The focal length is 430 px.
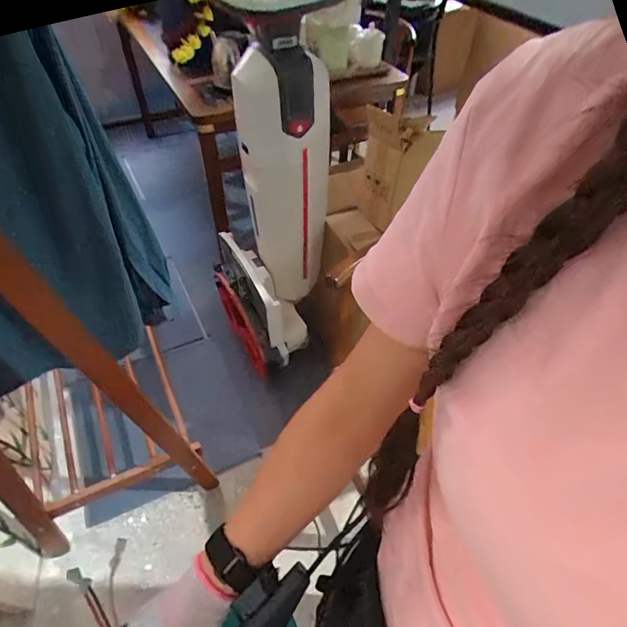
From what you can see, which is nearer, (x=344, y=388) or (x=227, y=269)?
(x=344, y=388)

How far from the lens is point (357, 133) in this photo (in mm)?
1671

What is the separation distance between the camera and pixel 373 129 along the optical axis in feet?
5.04

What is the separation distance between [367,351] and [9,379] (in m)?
0.80

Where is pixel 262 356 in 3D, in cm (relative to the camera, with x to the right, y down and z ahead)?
(-17.1, 14.3, 142.9)

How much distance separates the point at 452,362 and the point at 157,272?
0.71m

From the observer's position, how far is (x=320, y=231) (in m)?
1.38

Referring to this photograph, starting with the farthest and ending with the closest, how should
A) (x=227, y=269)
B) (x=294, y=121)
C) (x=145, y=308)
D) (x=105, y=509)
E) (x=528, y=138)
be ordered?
1. (x=227, y=269)
2. (x=105, y=509)
3. (x=294, y=121)
4. (x=145, y=308)
5. (x=528, y=138)

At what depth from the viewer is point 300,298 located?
4.852 feet

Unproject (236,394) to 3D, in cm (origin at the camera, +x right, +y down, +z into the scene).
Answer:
(-27.4, 28.8, 152.8)

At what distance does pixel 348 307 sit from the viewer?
5.220ft

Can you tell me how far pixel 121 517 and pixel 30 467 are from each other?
28.7cm

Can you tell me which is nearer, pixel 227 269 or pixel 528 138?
pixel 528 138

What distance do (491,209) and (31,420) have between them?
1486mm

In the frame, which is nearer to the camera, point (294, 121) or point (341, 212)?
point (294, 121)

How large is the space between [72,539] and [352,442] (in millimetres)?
1207

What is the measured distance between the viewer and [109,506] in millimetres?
1229

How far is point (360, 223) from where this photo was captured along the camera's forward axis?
147.3cm

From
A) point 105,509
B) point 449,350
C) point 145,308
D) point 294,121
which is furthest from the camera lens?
point 105,509

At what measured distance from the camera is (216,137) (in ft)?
4.98

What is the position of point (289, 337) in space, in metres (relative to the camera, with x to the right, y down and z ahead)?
(-0.081, 0.081, 1.472)

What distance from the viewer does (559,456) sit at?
15.2 cm

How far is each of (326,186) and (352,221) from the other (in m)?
0.20
